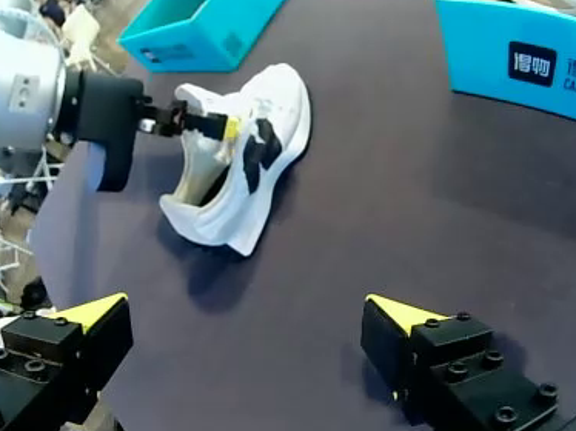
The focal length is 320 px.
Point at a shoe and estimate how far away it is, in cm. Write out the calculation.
Location: (273, 108)
Endpoints: (223, 245), (247, 83)
Span in pixels = sqrt((247 - 223)^2 + (245 - 83)^2) = 164 px
True span ≈ 21.2 cm
Distance from the camera = focal length * true span / span in pixels = 320 * 21.2 / 164 = 41.4 cm
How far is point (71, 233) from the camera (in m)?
0.715
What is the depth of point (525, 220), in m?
0.234
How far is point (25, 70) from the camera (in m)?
0.195
